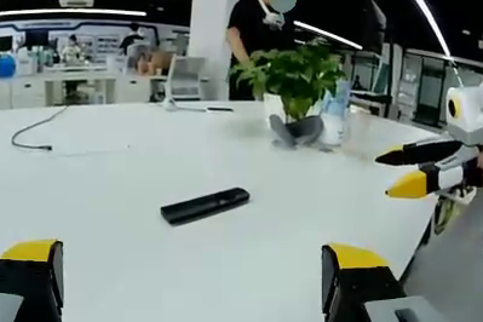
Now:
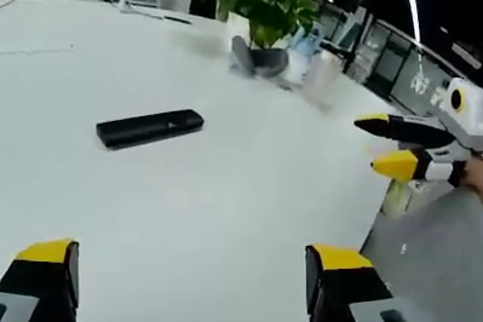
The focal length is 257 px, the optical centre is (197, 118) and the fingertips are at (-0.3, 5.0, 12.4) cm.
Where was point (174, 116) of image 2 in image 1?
[225, 194]
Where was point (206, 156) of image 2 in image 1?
[255, 223]
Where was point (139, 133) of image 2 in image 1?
[196, 211]
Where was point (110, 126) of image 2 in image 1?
[172, 208]
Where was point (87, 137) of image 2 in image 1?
[151, 218]
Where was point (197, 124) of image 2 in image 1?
[245, 197]
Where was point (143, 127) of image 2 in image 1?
[198, 206]
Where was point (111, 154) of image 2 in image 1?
[174, 229]
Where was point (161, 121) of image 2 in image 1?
[214, 199]
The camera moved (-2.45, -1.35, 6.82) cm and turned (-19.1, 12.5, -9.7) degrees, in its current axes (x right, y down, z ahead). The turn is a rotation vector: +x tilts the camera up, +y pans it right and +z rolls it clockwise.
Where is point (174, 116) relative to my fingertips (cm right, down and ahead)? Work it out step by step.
In image 1: (225, 194)
Lens distortion: small
Corrected for the turn = (225, 194) rotated by (19.1, -12.5, 9.7) degrees = (163, 105)
Disparity in x = 163 - 174 = -11 px
Pixels from centre = 163 - 197 = -34 px
Depth = (focal length · move right - pixels from centre · move ahead) / disparity = (257 · (-2.45) - (-34) · 6.82) / (-11) = (-629.65 - (-231.88)) / (-11) = -397.77 / (-11) = 36.2 cm
Right of the camera = (x - centre x) · depth / focal length = (174 - 197) · 36.2 / 257 = -3.2 cm
Down from the camera = (y - centre y) · depth / focal length = (116 - 118) · 36.2 / 257 = -0.3 cm
Offset = (right, down, depth) - fingertips = (-3.2, -0.3, 36.2) - (-0.3, 5.0, 12.4) = (-2.9, -5.3, 23.8) cm
If I closed now, would that point be between the fingertips? no
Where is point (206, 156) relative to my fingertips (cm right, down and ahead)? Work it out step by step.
In image 1: (255, 223)
Lens distortion: too large to triangulate
Depth ≈ 31.8 cm
Right of the camera = (x - centre x) · depth / focal length = (206 - 197) · 31.8 / 257 = 1.1 cm
Down from the camera = (y - centre y) · depth / focal length = (156 - 118) · 31.8 / 257 = 4.7 cm
Offset = (right, down, depth) - fingertips = (1.1, 4.7, 31.8) - (-0.3, 5.0, 12.4) = (1.4, -0.3, 19.4) cm
If I closed now, would that point be between the fingertips? no
